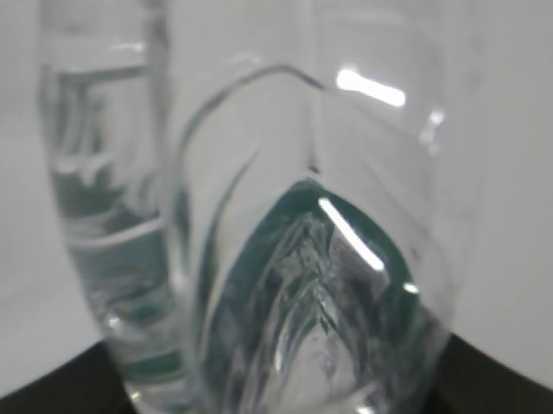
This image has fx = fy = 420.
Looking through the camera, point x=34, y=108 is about 25 cm away.
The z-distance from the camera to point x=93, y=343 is 31 cm.
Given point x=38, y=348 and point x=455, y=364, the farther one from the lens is point x=38, y=348.
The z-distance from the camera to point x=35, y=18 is 25 cm.
